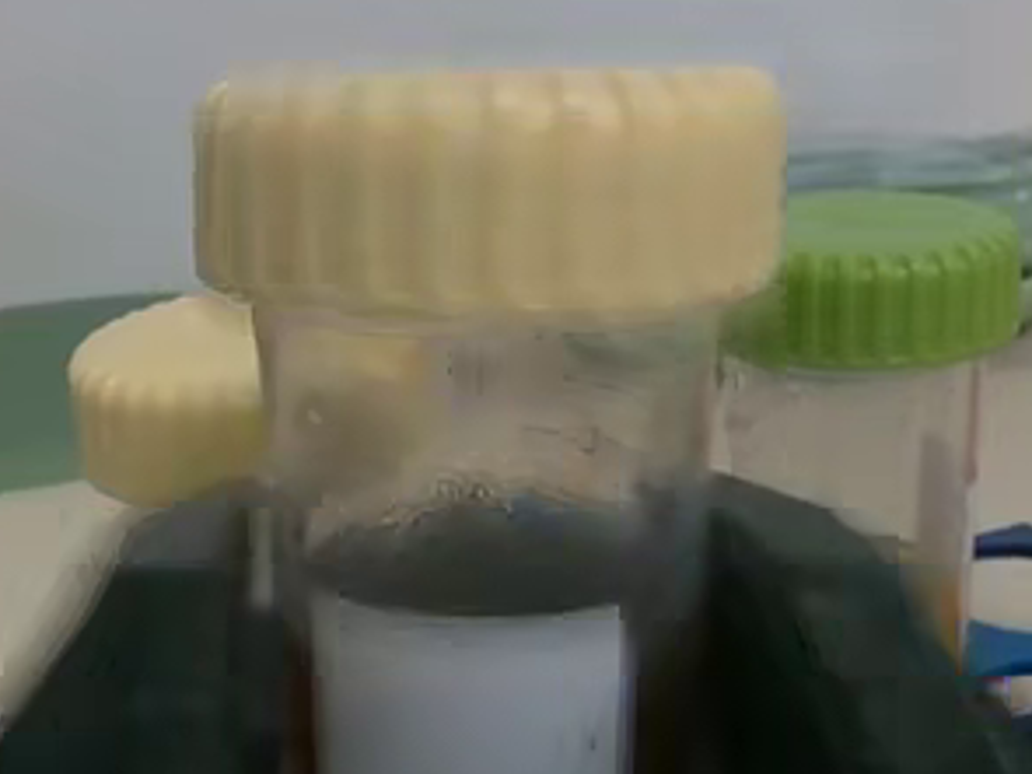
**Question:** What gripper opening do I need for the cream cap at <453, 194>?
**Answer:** 1.2 centimeters.

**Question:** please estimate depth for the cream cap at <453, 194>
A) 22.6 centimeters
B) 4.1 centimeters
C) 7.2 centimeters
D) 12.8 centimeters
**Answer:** C

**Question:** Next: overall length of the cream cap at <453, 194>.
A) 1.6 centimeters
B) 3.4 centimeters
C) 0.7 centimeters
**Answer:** B

